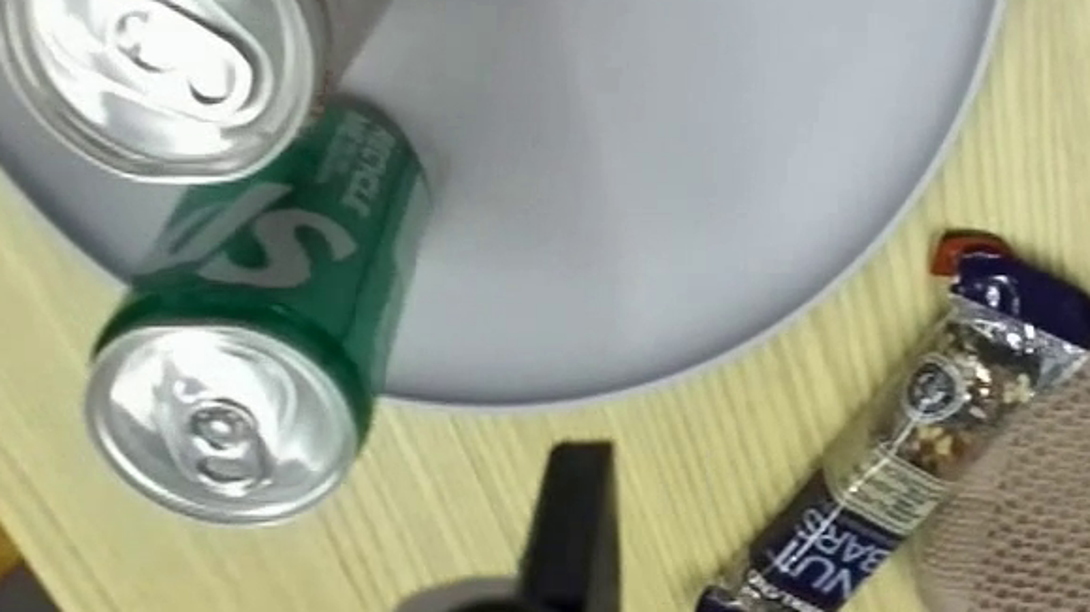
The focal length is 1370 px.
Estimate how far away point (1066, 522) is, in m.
0.416
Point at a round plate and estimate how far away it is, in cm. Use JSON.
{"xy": [671, 63], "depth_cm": 35.0}
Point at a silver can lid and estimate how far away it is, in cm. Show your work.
Pixel: (219, 411)
Edge pixels: (96, 359), (340, 481)
Size in pixels = √((340 - 96)² + (481 - 359)²) = 273 px
Real size ≈ 5.3 cm
Distance = focal length · real size / size in pixels = 1370 · 5.3 / 273 = 26.6 cm
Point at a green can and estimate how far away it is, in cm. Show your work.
Pixel: (243, 341)
Edge pixels: (159, 241), (383, 373)
Size in pixels = √((383 - 159)² + (373 - 241)²) = 260 px
Real size ≈ 5.4 cm
Distance = focal length · real size / size in pixels = 1370 · 5.4 / 260 = 28.5 cm
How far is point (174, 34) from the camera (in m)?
0.234
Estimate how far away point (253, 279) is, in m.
0.276
